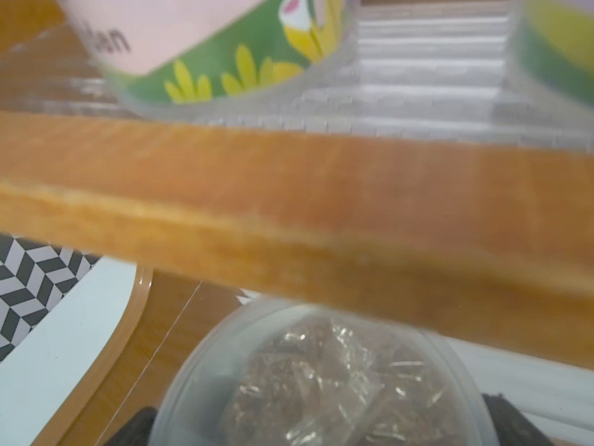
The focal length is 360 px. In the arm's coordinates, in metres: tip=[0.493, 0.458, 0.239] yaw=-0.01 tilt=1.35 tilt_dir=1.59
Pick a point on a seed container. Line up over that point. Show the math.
Seed container: pixel (320, 404)
Where the gripper would land: (314, 415)
Offset right in the picture ≈ 0.002 m
Offset up in the picture ≈ -0.004 m
Picture right, in the arm's axes = (cos(yaw), sin(yaw)) = (cos(-0.01), sin(-0.01)) = (1.000, -0.010)
Picture up, in the arm's axes = (-sin(yaw), cos(yaw)) = (0.010, 1.000)
Move = offset right × picture right + offset up × picture up = 0.002 × (1.000, -0.010) + (-0.004) × (0.010, 1.000) = (0.002, -0.004) m
Target = tip + move = (0.493, 0.458) + (0.002, -0.004) = (0.495, 0.454) m
Distance to move = √(0.002² + (-0.004)²) = 0.004 m
Lined up to begin with (within 0.02 m)? 0.004 < 0.02, so yes
